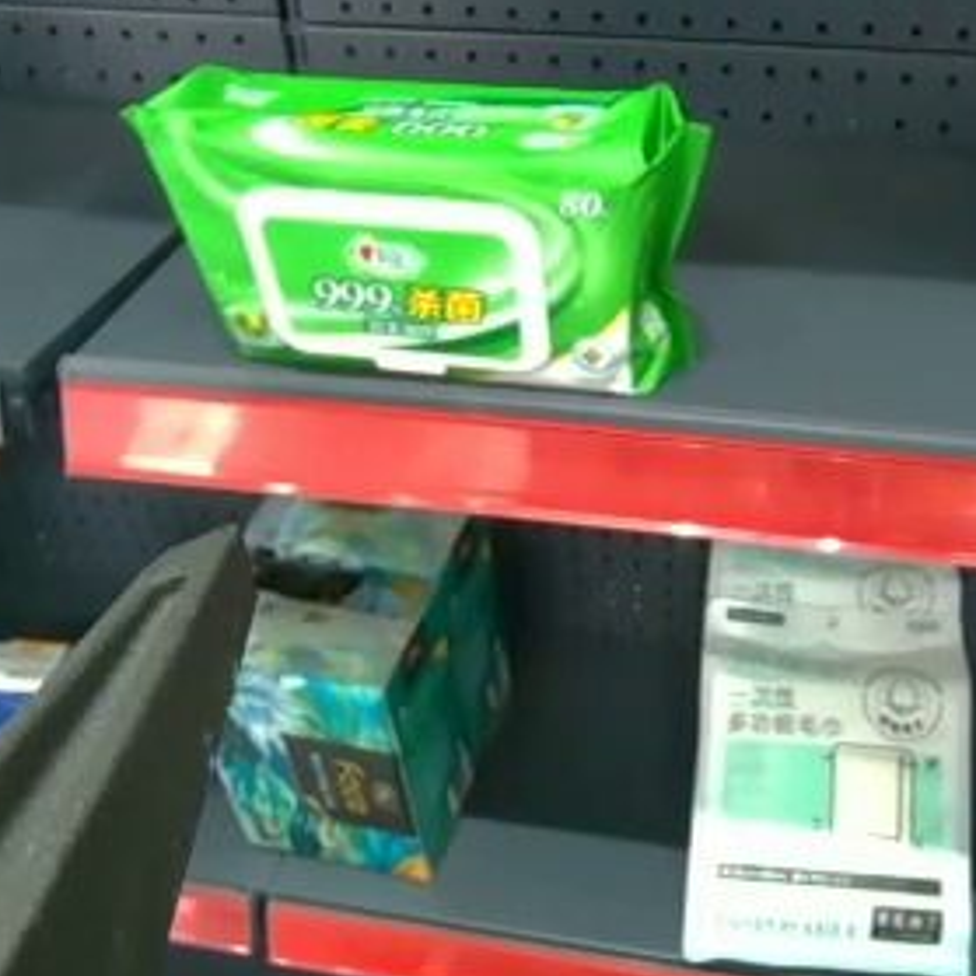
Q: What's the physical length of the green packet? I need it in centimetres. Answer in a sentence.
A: The real-world length of the green packet comes to approximately 17.7 centimeters.
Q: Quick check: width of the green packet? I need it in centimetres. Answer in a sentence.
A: To grasp the green packet, the gripper must open about 10.2 centimeters.
